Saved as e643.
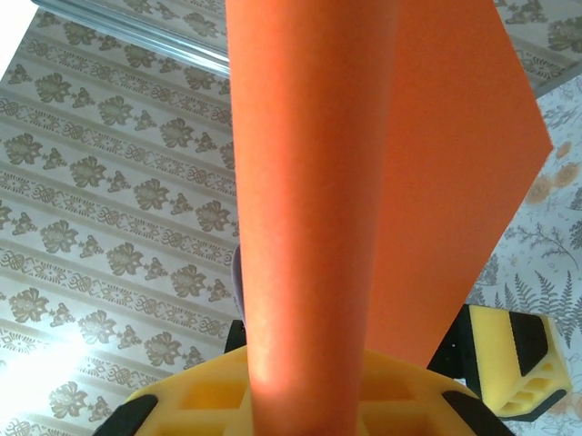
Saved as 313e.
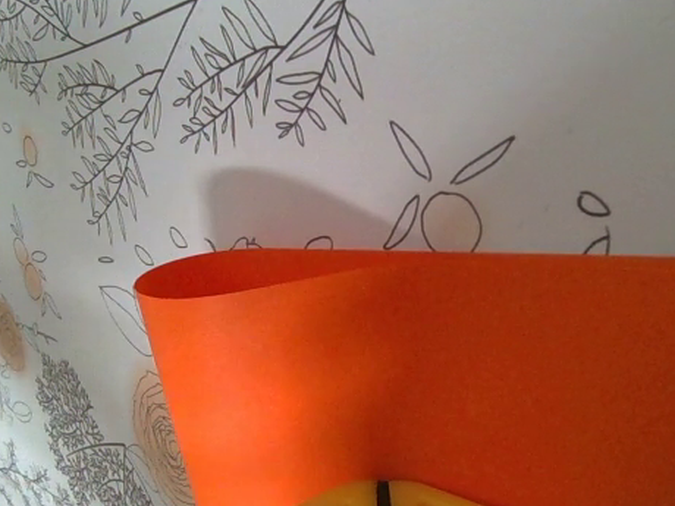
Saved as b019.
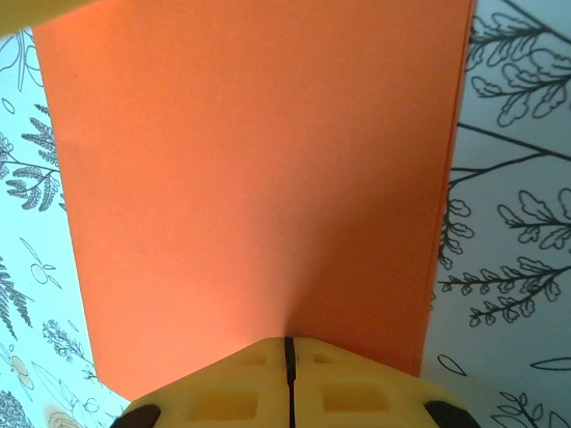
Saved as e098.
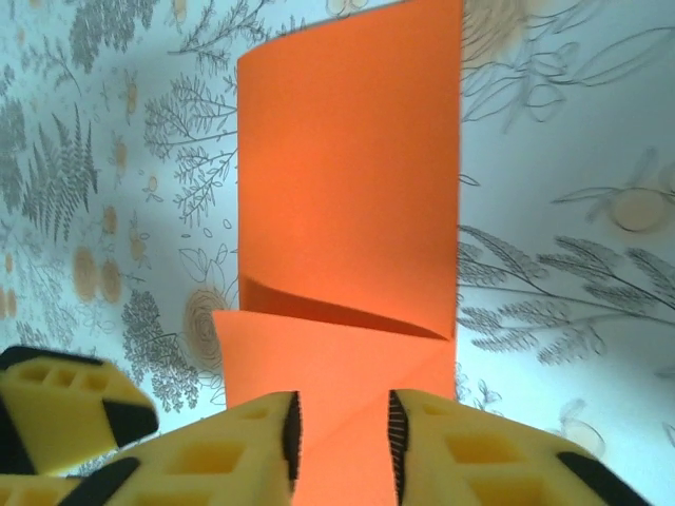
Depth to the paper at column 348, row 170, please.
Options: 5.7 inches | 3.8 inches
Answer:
5.7 inches
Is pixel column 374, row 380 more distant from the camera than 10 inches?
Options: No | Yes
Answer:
No
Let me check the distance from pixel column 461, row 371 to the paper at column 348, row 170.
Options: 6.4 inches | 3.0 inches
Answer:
3.0 inches
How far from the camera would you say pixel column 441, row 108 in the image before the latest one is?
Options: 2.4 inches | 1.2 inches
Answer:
2.4 inches
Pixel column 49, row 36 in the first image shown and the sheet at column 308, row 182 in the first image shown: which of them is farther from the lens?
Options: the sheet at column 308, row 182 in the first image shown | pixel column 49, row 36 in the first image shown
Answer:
pixel column 49, row 36 in the first image shown
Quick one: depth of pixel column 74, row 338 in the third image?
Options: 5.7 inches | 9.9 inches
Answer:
5.7 inches
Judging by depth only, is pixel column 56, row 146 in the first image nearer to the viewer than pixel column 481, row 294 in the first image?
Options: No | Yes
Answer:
No
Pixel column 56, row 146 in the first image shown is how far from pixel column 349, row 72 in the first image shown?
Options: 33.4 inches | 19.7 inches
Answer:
33.4 inches
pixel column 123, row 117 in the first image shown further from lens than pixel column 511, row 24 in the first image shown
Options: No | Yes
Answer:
Yes
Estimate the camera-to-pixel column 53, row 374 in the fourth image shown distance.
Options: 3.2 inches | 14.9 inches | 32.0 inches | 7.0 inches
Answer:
7.0 inches
